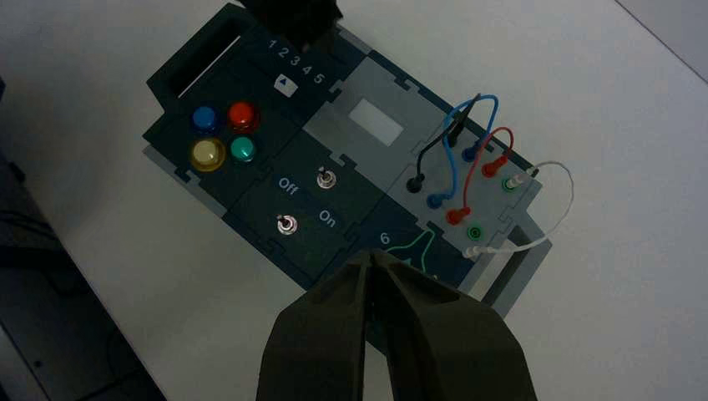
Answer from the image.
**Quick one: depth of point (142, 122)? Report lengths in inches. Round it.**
16 inches

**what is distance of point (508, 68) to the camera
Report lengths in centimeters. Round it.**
45 centimeters

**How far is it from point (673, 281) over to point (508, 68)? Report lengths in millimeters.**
311 millimeters

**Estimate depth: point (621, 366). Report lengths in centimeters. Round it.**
38 centimeters

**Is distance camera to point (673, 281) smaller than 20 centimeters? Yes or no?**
No

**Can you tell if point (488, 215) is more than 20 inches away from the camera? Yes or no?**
No

